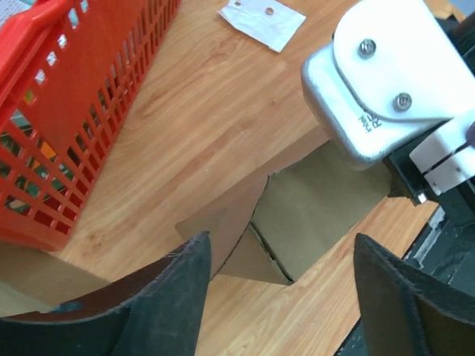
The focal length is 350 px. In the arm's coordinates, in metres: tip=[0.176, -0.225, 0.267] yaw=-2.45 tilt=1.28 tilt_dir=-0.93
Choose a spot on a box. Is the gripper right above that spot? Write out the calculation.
Box: at (299, 209)
Spot straight below the gripper: (257, 276)
Offset right in the picture ≈ 0.022 m
Offset up in the picture ≈ 0.038 m
Picture right, in the arm's axes = (cos(yaw), sin(yaw)) = (cos(-2.45), sin(-2.45)) = (-0.770, -0.638)
Picture up, in the arm's axes = (-sin(yaw), cos(yaw)) = (0.638, -0.770)
Move = offset right × picture right + offset up × picture up = 0.022 × (-0.770, -0.638) + 0.038 × (0.638, -0.770) = (0.007, -0.043) m
Goal = tip + move = (0.176, -0.225) + (0.007, -0.043) = (0.183, -0.268) m
Length of the move = √(0.007² + (-0.043)²) = 0.044 m
Lined up (within 0.02 m)? 0.044 ≥ 0.02, so no
